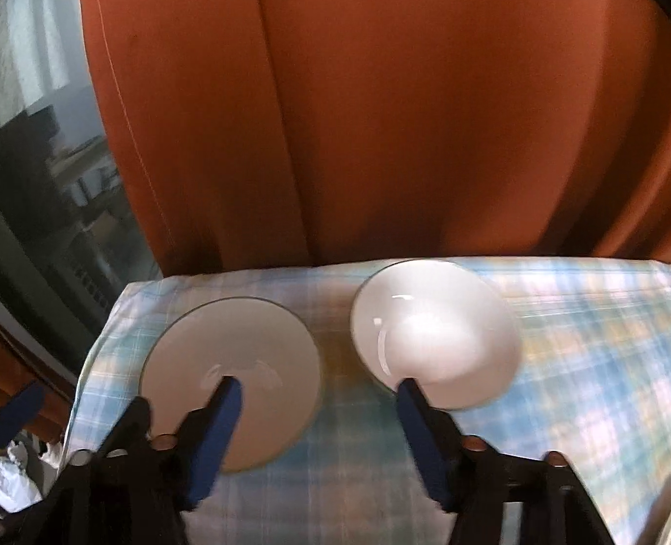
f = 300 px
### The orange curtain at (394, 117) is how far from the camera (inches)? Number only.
8.6

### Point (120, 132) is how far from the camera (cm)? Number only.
21.8

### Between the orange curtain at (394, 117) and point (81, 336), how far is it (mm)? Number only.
1271

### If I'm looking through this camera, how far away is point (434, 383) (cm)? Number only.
21.1

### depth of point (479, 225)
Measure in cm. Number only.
31.9

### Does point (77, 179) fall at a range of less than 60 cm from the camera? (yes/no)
no

